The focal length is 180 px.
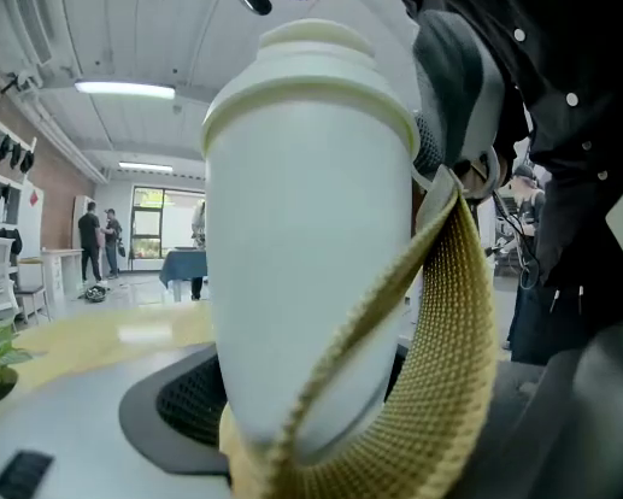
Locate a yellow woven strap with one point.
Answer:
[428,421]

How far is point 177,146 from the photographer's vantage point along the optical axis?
9.719 feet

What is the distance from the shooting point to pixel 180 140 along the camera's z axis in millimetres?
2775

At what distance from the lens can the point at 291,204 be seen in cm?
5.2

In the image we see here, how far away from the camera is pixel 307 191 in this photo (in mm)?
52

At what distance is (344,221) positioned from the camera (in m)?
0.05

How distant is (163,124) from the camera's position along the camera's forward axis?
221.6cm
